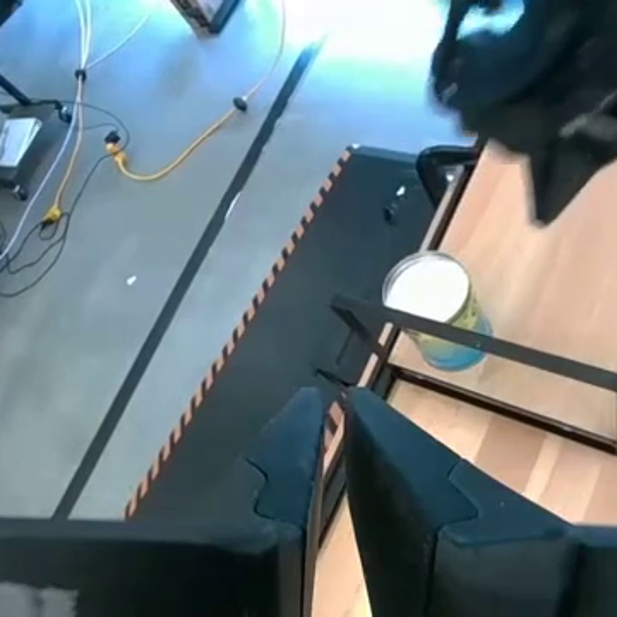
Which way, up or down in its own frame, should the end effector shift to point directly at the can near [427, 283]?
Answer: Move the gripper down.
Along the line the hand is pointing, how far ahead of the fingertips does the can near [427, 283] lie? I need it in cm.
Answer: Roughly 32.3 centimetres.
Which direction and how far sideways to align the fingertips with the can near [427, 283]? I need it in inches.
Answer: About 4.2 inches to the right, I think.
